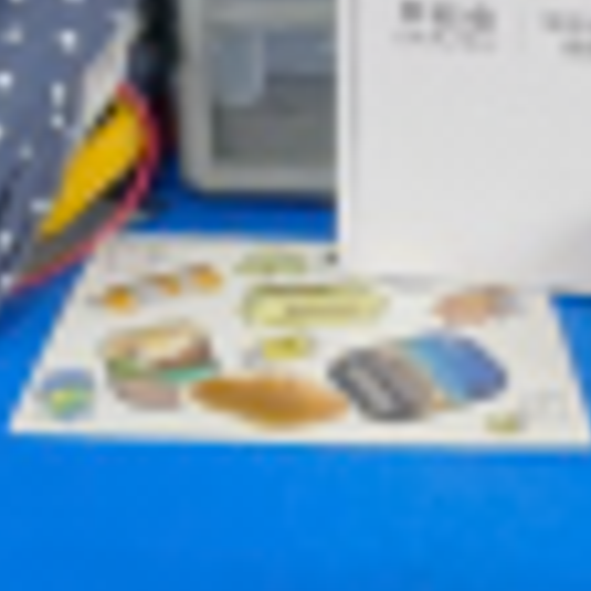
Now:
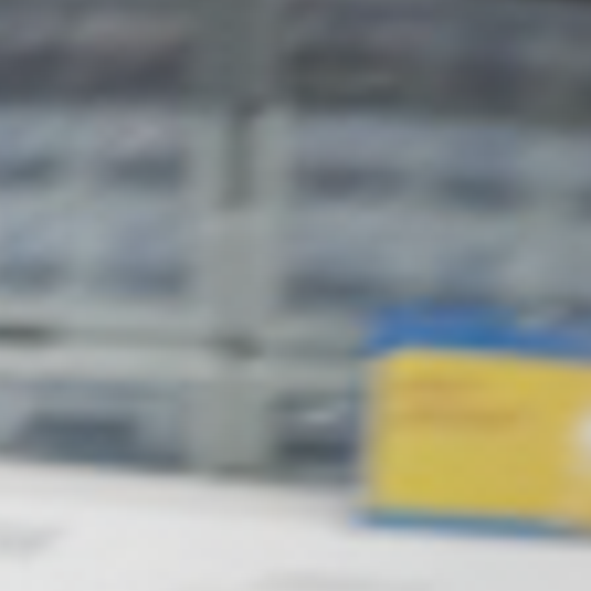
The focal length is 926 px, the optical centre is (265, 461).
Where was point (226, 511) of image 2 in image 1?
out of view
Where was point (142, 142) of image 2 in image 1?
out of view
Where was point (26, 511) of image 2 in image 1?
out of view
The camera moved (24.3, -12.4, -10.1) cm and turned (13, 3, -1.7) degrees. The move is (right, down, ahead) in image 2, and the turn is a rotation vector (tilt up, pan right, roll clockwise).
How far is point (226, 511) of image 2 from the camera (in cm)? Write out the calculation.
Same point in image 1: out of view, so can't triangulate
Depth by eye ≈ 44.3 cm
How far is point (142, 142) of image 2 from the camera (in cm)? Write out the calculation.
Same point in image 1: out of view, so can't triangulate
Depth by eye ≈ 42.0 cm
